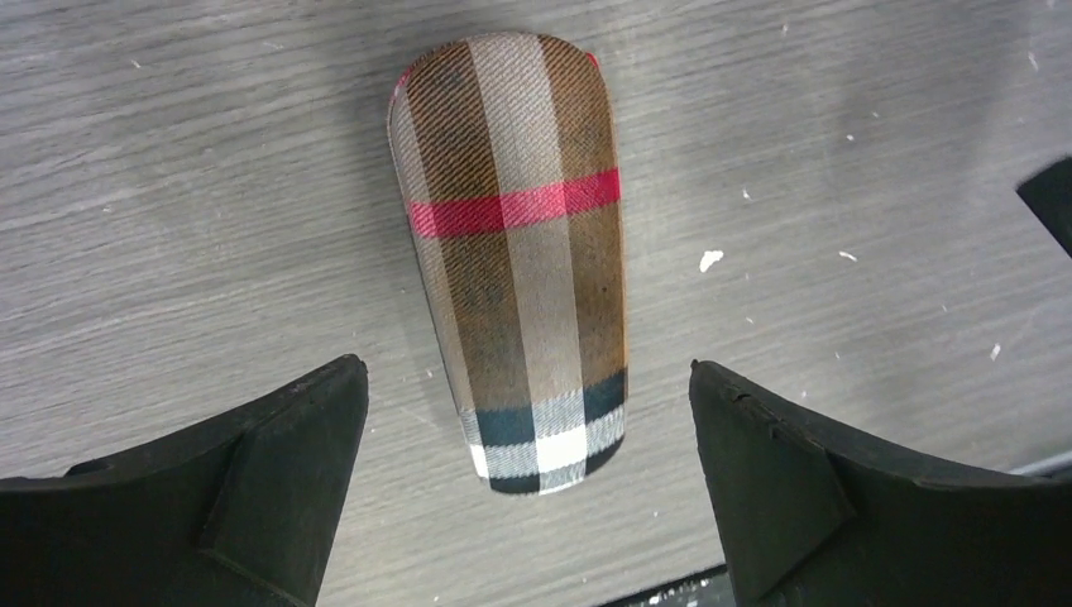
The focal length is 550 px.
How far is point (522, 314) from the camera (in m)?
0.159
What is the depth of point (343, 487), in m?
0.132
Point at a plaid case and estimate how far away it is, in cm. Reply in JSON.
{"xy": [501, 125], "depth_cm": 13.7}
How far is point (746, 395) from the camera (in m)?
0.114
